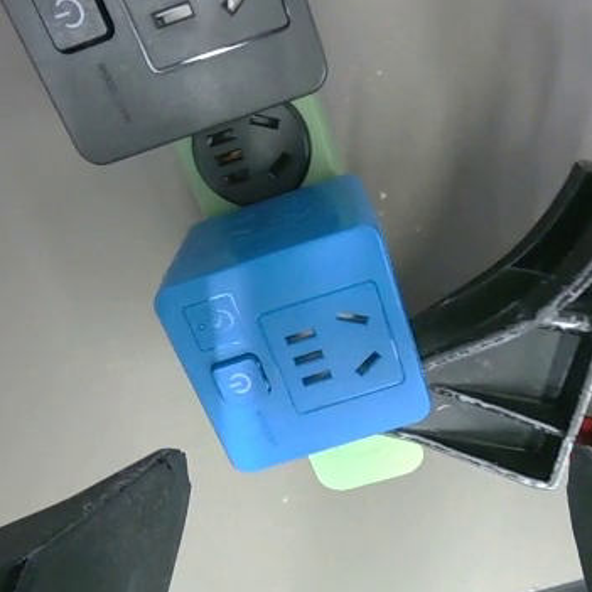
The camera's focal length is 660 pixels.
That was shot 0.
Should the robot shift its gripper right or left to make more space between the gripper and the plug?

right

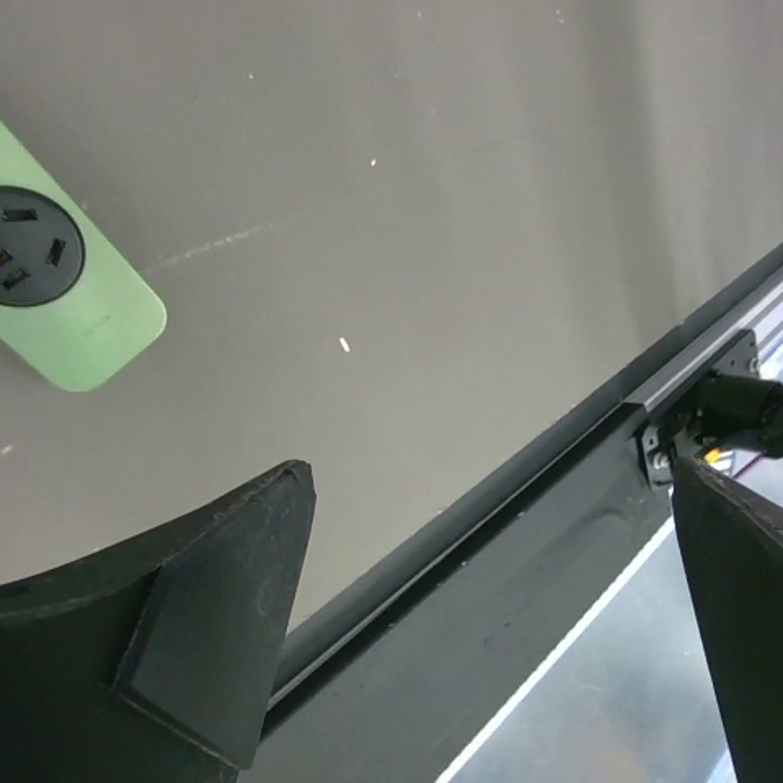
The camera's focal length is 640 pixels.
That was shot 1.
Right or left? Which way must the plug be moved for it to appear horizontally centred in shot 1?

right

